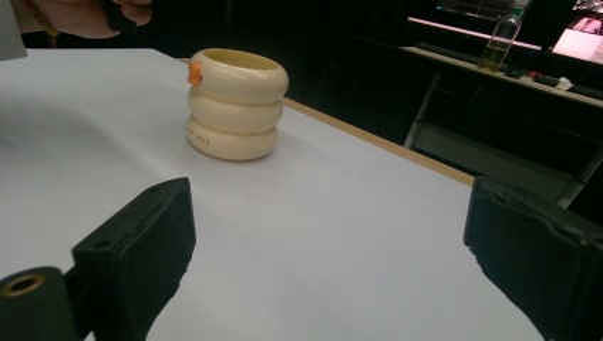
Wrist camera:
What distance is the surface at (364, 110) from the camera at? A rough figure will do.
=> Approximately 1753mm
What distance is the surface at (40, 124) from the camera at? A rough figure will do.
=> Approximately 314mm
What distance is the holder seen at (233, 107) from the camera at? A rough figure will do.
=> Approximately 300mm
